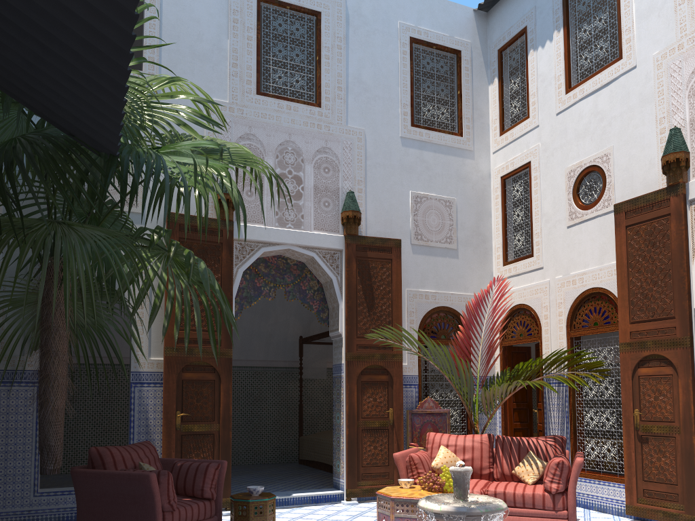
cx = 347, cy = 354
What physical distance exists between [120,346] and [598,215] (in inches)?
222

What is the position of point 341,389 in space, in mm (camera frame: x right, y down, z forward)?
(-55, 337, 5658)

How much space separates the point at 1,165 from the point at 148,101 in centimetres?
92

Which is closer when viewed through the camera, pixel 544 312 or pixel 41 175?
pixel 41 175

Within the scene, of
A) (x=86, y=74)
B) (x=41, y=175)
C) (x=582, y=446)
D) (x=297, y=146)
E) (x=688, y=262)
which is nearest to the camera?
(x=86, y=74)

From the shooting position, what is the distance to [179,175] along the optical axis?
374cm

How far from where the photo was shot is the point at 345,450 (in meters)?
5.57

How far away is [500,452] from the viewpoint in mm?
4655

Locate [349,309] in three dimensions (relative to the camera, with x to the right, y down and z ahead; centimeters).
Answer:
(2, -43, 562)

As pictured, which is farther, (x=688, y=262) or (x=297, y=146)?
(x=297, y=146)

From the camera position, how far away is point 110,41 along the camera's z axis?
2.02m

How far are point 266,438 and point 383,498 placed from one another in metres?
4.31

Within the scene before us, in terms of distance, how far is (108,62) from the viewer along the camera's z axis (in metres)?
2.13

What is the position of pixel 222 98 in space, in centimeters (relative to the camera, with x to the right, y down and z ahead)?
(-112, -231, 535)

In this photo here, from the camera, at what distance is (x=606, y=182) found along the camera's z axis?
5058 mm

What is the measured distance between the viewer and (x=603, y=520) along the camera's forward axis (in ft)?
15.4

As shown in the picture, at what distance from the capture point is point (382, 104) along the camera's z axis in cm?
602

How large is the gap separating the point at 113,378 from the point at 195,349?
2.92m

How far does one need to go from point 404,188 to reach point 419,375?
1.91 meters

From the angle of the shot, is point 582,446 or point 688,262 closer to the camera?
point 688,262

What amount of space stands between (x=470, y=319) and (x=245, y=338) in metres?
3.73

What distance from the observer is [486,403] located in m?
5.22

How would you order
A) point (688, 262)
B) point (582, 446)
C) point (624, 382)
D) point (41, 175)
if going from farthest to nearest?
point (582, 446), point (624, 382), point (688, 262), point (41, 175)
